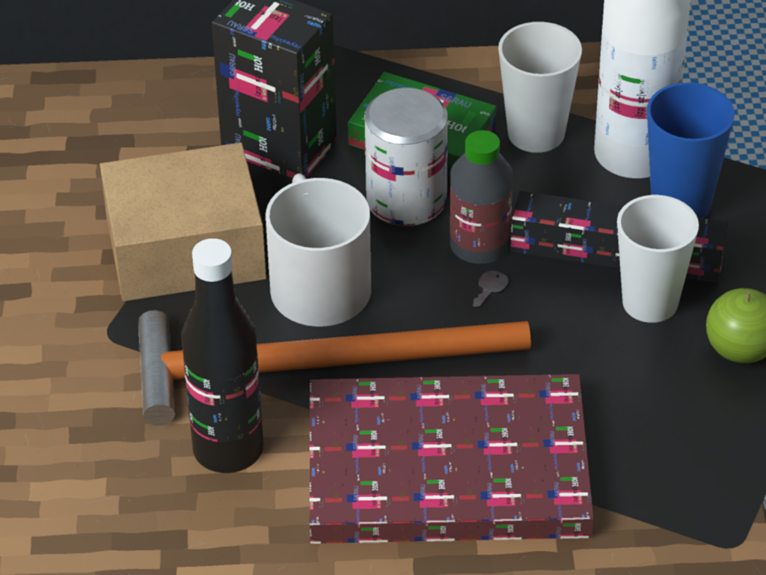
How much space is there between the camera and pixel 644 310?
2.183 meters

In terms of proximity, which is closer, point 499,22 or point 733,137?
point 499,22

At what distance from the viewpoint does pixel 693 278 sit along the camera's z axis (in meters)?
2.230

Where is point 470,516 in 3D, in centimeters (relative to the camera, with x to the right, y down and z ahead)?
(7.0, 18.5, 201.4)

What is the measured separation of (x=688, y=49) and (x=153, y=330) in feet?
4.625

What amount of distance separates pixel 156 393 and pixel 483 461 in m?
0.285

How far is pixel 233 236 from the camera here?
219.0cm

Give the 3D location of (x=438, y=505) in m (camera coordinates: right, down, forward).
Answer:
(0.045, 0.177, 2.022)

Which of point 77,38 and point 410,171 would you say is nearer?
point 410,171

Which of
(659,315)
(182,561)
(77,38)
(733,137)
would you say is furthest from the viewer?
(733,137)

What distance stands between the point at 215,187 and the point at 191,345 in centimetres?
27.0

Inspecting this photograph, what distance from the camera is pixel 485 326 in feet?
7.090

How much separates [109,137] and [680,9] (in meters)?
0.560

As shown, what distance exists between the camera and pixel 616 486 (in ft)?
6.779

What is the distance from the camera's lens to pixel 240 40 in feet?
7.339

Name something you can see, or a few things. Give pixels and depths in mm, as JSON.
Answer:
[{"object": "key", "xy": [490, 286], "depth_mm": 2224}, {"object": "bottle", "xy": [481, 201], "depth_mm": 2192}]

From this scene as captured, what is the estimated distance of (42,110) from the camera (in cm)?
239.9

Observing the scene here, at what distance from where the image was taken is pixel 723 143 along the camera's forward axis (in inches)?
87.05
